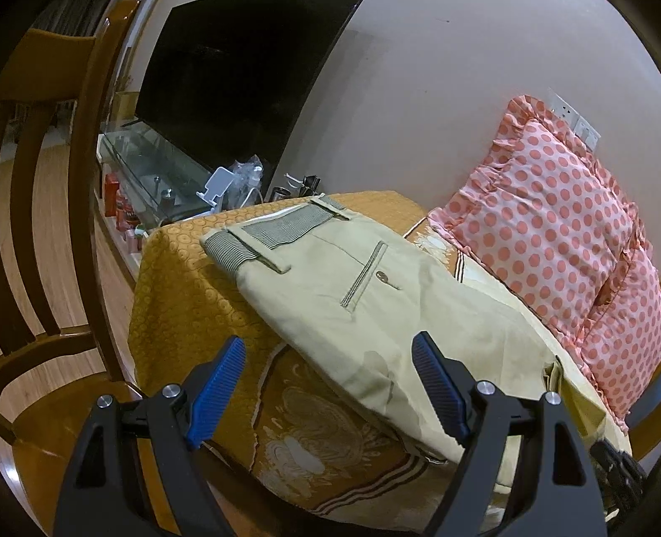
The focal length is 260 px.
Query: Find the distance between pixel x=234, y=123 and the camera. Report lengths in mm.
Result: 637mm
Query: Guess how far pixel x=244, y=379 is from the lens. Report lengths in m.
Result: 0.144m
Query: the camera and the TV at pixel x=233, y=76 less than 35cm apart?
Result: no
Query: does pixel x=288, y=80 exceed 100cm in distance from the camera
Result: no
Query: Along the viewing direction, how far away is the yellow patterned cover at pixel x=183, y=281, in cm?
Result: 15.2cm
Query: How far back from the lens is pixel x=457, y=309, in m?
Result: 0.217m
